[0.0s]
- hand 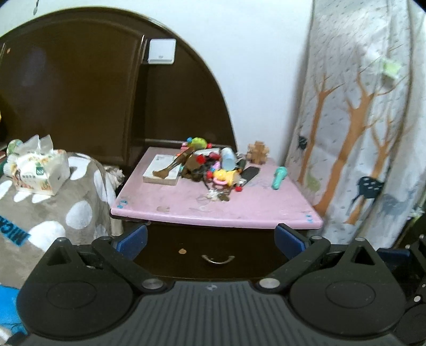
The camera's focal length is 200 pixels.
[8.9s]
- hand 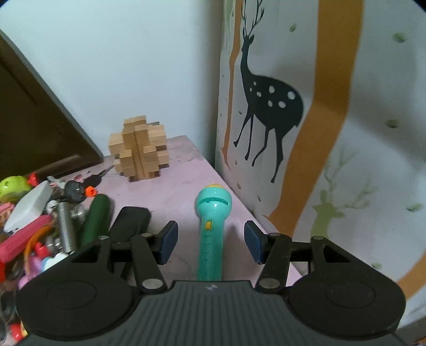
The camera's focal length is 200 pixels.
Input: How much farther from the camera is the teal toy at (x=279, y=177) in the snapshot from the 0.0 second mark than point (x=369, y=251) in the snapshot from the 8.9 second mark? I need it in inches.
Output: 18.0 in
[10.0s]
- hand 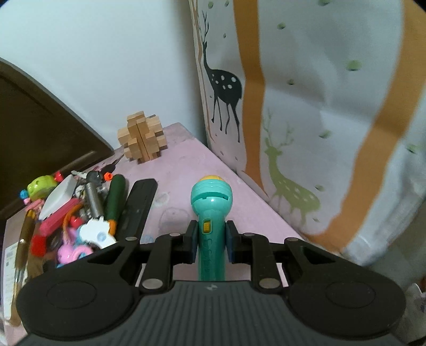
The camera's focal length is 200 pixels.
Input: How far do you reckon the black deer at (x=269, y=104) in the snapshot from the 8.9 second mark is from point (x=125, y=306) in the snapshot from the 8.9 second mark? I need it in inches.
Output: 5.6 in
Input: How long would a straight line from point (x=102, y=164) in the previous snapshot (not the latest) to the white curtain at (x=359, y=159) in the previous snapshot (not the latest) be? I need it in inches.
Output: 12.4 in
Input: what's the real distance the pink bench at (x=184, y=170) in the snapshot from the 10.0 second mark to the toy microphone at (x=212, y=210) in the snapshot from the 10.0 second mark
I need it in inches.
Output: 6.3 in
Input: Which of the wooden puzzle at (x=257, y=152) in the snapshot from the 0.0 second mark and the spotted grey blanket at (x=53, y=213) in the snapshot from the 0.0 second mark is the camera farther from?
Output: the wooden puzzle
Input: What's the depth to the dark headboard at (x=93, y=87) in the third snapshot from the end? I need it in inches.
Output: 18.3 in
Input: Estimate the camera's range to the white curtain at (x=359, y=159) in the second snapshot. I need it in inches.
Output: 3.2 in
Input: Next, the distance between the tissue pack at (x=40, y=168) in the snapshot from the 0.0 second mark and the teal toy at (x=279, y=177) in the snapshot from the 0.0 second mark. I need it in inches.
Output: 23.4 in
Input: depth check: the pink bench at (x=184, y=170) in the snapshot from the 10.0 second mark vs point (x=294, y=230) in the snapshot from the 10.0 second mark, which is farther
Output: the pink bench at (x=184, y=170) in the snapshot from the 10.0 second mark
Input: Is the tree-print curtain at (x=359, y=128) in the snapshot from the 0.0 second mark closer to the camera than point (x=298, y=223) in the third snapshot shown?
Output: no
